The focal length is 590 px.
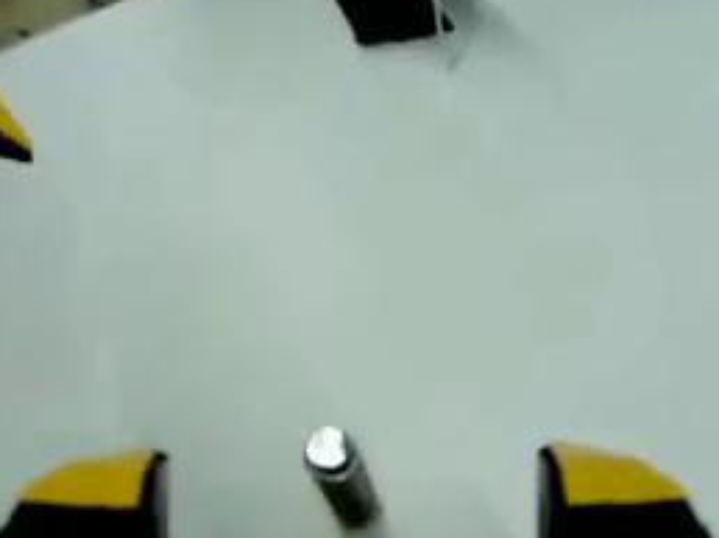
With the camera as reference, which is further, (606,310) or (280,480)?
(606,310)

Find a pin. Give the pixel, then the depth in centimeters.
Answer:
(338, 475), 15.0 centimeters

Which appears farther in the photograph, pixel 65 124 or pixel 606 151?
pixel 65 124

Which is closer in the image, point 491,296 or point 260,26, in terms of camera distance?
point 491,296

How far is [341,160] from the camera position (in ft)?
1.047

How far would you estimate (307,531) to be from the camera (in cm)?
19.1

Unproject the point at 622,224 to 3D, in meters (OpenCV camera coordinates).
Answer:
(0.126, -0.018, 0.260)

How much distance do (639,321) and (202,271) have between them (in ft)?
0.659

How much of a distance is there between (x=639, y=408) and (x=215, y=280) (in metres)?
0.194

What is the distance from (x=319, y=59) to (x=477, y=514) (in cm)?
32.1

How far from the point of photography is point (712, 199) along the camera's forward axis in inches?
10.22

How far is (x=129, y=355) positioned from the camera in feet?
0.818

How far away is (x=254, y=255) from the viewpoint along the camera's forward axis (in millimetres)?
280

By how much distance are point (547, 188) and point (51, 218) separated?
11.23 inches

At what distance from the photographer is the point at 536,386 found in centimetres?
21.6

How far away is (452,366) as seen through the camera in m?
0.227

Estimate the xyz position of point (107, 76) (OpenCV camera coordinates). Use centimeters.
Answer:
(-21.0, -15.4, 43.4)

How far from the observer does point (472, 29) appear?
40.0 cm
